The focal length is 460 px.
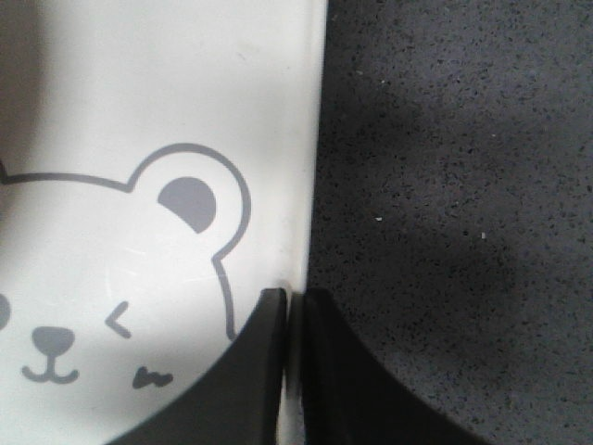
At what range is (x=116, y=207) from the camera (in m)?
0.139

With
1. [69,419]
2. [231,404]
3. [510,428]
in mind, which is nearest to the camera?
[231,404]

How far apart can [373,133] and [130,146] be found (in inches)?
4.93

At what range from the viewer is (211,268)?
0.138 meters

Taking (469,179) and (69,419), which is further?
(469,179)

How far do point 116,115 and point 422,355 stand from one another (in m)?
0.168

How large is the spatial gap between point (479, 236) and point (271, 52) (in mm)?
138

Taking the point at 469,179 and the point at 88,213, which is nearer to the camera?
the point at 88,213

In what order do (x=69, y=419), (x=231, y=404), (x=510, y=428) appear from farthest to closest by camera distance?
(x=510, y=428)
(x=69, y=419)
(x=231, y=404)

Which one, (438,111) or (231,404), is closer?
(231,404)

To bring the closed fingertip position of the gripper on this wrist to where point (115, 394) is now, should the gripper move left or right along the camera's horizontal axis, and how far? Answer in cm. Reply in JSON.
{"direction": "left", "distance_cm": 5.2}

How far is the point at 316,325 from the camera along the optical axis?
3.75 inches

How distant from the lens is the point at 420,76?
22.8cm

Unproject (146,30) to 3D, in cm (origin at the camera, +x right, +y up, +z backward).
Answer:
(-4.6, 5.4, -14.1)

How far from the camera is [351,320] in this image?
219 mm

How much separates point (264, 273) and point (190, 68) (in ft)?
0.219

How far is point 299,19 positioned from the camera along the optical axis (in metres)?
0.142

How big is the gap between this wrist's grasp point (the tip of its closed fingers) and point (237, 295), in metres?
0.025

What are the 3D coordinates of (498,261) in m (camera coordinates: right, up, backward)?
(0.096, -0.026, -0.219)

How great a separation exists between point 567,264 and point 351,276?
0.334 ft

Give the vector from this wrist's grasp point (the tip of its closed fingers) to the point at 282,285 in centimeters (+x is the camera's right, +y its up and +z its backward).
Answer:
(-0.4, 0.7, -1.7)

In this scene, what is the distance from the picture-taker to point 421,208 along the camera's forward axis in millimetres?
222

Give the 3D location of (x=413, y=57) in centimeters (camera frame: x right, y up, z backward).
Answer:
(5.8, 7.4, -22.9)

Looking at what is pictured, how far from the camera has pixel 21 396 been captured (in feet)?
0.434

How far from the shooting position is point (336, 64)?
23.0cm

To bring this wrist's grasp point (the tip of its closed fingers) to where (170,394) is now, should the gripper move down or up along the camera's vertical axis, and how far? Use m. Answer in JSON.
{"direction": "down", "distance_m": 0.024}
